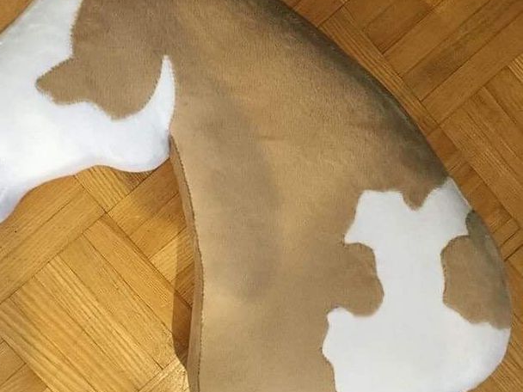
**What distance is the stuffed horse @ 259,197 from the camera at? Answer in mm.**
753

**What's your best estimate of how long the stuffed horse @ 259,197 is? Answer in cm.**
39.0

